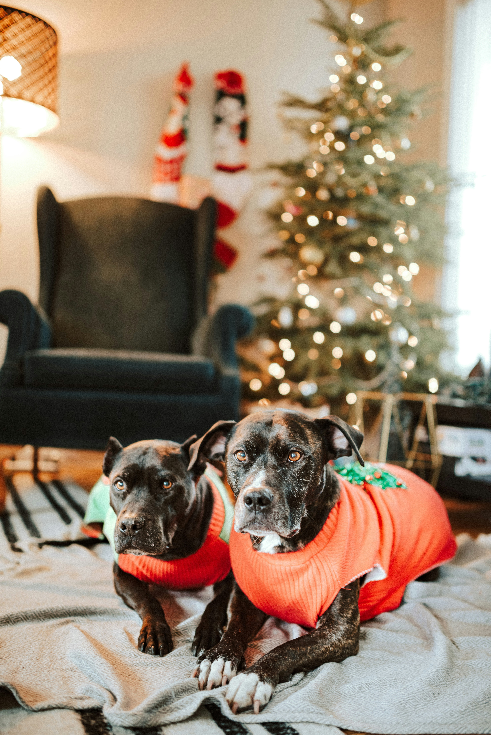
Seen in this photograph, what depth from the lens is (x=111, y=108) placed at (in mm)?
4488

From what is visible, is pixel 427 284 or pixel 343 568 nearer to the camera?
pixel 343 568

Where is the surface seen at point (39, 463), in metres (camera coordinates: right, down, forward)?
(-1.33, 0.62, 3.40)

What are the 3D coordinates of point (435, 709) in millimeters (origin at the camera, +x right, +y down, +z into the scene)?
(389, 703, 1078)

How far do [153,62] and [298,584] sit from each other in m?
4.71

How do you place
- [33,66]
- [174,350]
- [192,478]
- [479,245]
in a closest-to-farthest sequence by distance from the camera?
[192,478] → [33,66] → [174,350] → [479,245]

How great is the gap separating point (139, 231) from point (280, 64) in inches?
102

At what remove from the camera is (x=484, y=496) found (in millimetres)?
2758

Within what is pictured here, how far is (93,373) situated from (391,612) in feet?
5.71

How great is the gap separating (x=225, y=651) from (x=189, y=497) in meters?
0.42

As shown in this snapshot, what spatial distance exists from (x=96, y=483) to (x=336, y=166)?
2.95 meters

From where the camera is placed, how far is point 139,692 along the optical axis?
3.58 feet

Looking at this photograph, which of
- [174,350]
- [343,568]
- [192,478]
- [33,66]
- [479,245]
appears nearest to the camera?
[343,568]

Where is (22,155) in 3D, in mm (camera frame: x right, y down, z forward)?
(-1779, -1691, 4188)

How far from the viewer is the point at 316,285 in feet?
15.0

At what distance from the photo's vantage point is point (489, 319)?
4188mm

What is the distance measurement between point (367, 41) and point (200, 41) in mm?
1571

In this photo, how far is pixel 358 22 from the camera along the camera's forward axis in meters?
4.13

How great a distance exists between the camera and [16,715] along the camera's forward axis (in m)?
1.00

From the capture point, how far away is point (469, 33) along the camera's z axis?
4488 millimetres

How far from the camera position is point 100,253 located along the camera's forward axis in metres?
3.68

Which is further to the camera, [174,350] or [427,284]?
[427,284]

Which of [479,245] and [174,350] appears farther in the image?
[479,245]
